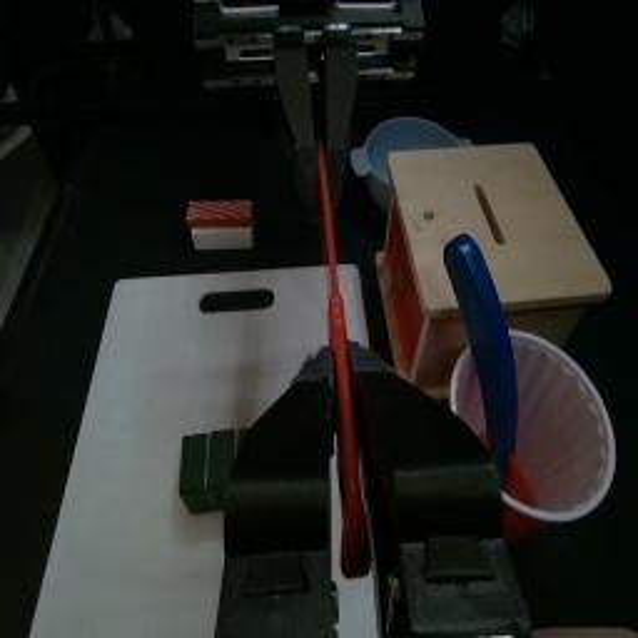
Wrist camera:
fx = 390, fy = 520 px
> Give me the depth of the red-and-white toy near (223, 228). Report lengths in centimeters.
44.7 centimeters
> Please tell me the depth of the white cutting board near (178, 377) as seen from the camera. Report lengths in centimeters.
37.6 centimeters
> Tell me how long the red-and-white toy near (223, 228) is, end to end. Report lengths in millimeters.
74 millimeters
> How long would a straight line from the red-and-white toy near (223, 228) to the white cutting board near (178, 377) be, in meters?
0.142 meters
